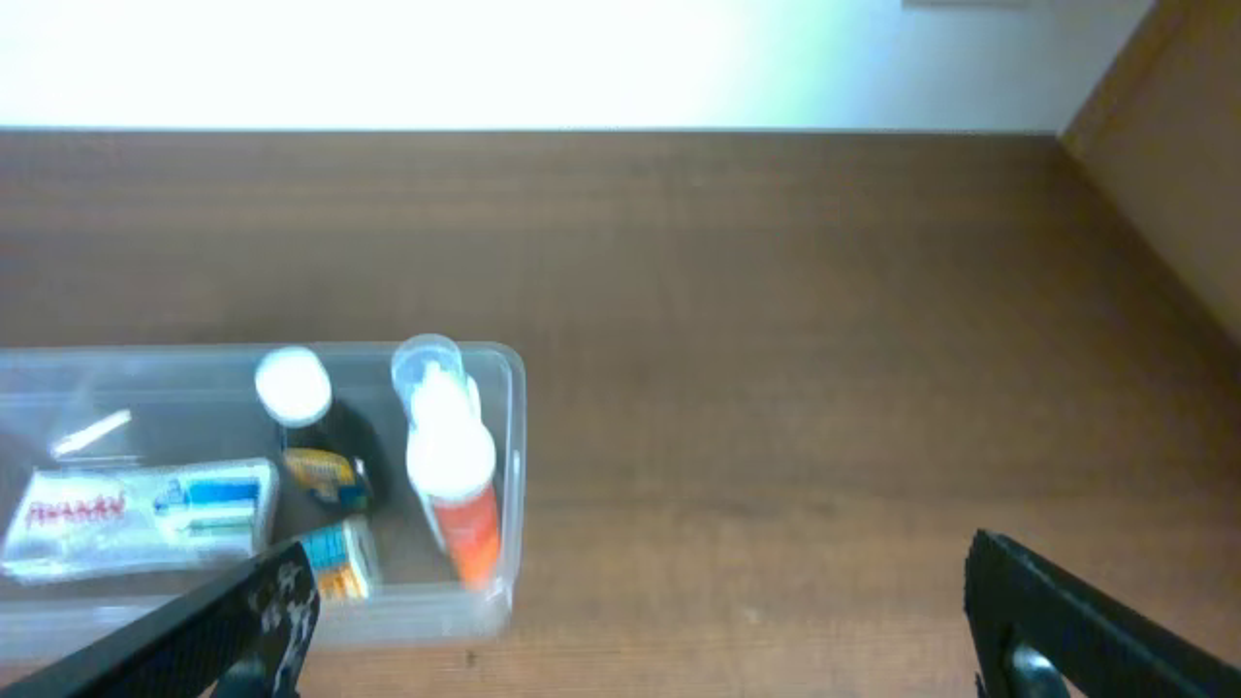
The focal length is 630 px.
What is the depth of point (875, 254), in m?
0.547
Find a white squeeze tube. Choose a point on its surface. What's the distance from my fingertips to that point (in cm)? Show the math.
Where the fingertips would meet: pixel (613, 577), depth ≈ 9.5 cm
White squeeze tube: pixel (450, 452), depth ≈ 25.0 cm
Ahead = object depth - fingertip depth = 25.0 - 9.5 = 15.5 cm
Right of the fingertips ≈ -6.5 cm
Down from the fingertips ≈ 0.7 cm
Straight-line distance = sqrt(ahead^2 + right^2 + down^2) = sqrt(15.5^2 + (-6.5)^2 + 0.7^2) = 16.8 cm
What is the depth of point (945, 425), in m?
0.439
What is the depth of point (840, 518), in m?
0.392
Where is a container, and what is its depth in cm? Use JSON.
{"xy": [183, 386], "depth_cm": 33.0}
